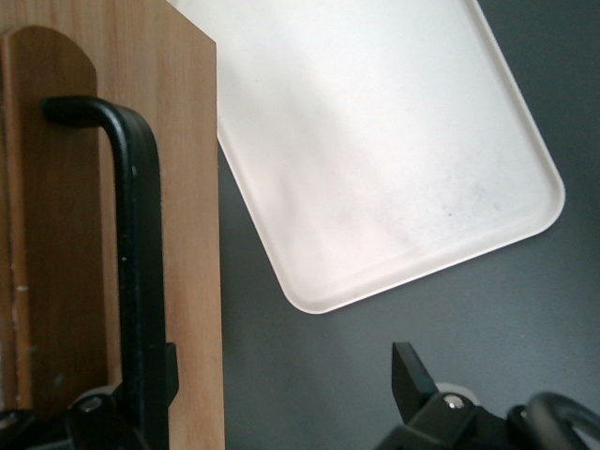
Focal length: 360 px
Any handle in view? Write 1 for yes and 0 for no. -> 1
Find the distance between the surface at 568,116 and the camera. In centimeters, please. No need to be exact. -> 31 cm
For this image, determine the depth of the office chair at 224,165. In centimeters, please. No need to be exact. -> Not in view
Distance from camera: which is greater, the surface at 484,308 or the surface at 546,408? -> The surface at 484,308
